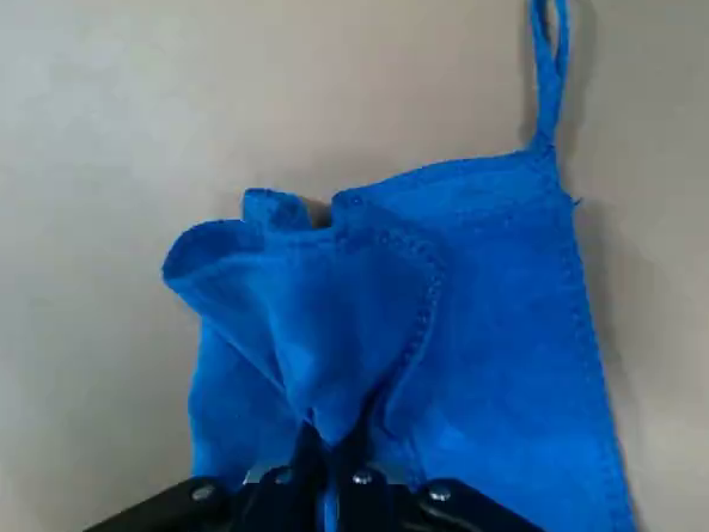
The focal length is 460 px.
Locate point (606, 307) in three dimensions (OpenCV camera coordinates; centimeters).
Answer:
(7.1, 1.2, 12.8)

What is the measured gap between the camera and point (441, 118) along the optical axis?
0.137 meters

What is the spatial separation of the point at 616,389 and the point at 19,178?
0.811 feet

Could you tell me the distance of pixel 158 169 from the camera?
0.583 feet

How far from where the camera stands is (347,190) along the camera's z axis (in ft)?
0.478

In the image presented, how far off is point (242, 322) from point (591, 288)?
0.344 feet

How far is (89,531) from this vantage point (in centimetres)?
9.0

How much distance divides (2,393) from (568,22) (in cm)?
28.4

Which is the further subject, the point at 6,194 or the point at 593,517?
the point at 6,194

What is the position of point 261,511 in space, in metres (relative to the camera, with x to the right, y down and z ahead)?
(-0.019, 0.050, 0.092)

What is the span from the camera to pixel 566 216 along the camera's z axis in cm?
13.2

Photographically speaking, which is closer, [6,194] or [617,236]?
[617,236]

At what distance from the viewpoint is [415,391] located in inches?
5.79

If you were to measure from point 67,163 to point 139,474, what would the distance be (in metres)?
0.137

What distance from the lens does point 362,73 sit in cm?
14.4

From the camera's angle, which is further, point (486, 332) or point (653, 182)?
point (486, 332)

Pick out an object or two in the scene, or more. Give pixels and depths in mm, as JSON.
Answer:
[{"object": "dishcloth", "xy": [456, 344], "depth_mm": 146}]

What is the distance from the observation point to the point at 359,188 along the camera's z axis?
0.146 m
